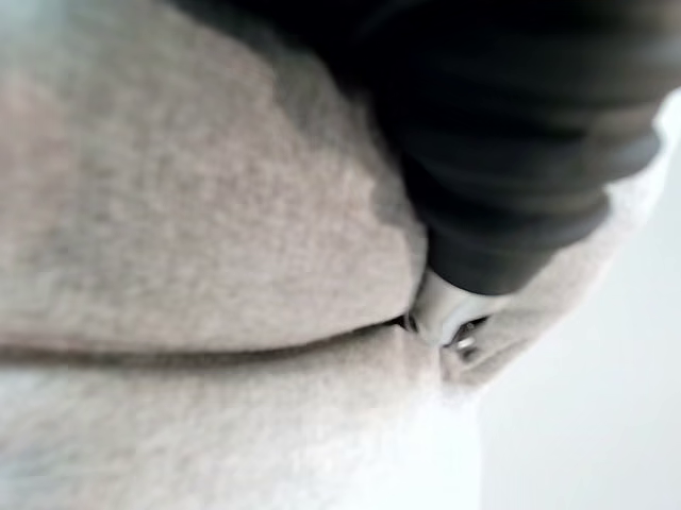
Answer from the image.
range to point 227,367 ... 69 mm.
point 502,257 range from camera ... 69 mm.
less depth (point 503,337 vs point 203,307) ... Point 203,307.
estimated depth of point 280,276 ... 64 mm.
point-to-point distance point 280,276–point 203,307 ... 15 mm.
